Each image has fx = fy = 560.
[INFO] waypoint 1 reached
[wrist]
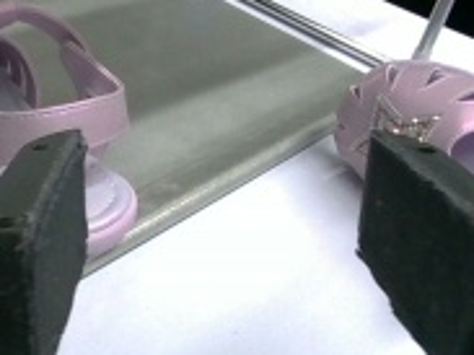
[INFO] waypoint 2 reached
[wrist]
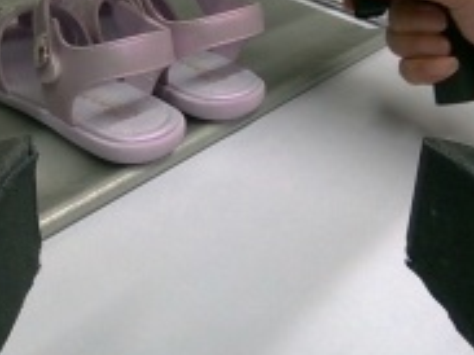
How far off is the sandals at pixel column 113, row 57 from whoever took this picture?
24.7 centimetres
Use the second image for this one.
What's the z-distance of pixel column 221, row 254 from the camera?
25.1 centimetres
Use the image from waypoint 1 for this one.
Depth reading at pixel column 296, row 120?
33.7 centimetres
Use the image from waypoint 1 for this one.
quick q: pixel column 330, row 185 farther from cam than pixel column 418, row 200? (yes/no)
Yes
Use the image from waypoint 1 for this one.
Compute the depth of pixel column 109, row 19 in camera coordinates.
39.1 centimetres
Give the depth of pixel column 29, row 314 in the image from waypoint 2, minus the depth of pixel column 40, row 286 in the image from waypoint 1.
13.7 centimetres
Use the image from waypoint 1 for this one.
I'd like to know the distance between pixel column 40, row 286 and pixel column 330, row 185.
23.8 centimetres
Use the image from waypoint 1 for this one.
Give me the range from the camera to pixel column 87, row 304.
21.3 centimetres
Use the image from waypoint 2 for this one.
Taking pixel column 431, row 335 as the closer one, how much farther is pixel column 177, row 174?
5.3 centimetres
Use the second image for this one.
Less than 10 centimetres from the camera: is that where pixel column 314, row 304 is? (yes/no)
No
